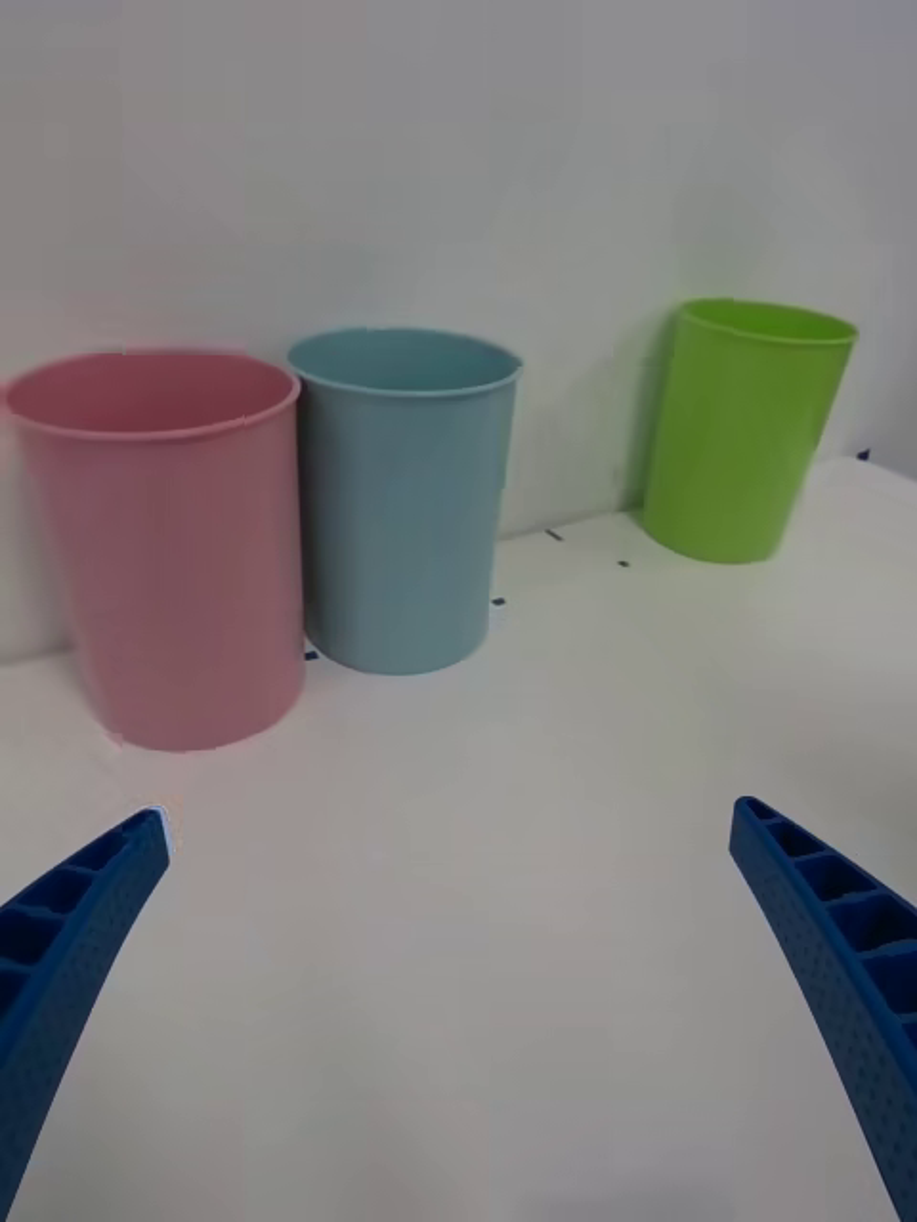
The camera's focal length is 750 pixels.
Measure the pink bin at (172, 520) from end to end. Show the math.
Real size ≈ 26.2 cm
Edge pixels: (151, 351), (159, 746)
Apparent size = √((159 - 151)² + (746 - 351)²) = 395 px
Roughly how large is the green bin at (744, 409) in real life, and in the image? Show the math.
Real size ≈ 26.0 cm
Edge pixels: (723, 561), (771, 304)
Apparent size = √((771 - 723)² + (561 - 304)²) = 261 px
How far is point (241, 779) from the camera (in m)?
0.483
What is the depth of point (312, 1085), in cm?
33.3
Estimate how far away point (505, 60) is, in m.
0.525
